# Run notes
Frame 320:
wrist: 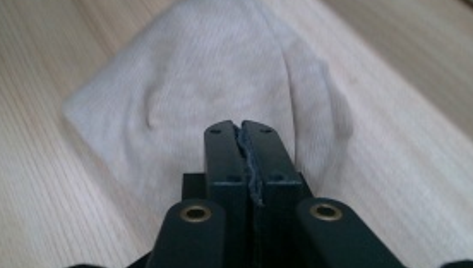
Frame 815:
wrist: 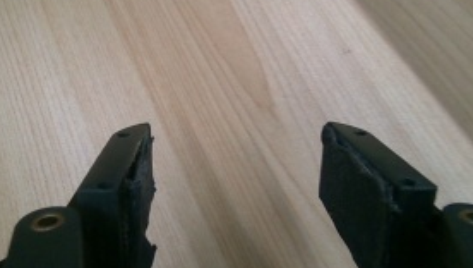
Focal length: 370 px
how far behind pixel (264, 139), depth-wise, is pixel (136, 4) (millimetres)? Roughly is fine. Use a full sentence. Taking pixel (264, 139) as the reference, pixel (136, 4) is farther away by 22 millimeters.
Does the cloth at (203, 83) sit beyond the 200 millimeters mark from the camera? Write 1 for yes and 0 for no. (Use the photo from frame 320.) 0
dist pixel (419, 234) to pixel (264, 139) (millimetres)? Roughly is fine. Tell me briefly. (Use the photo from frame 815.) Straight-line distance, pixel (419, 234) to pixel (264, 139): 72 millimeters.
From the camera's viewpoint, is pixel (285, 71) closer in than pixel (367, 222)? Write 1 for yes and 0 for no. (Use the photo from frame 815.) 0
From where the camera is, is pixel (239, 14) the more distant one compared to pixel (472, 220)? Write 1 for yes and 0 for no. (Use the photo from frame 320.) 1
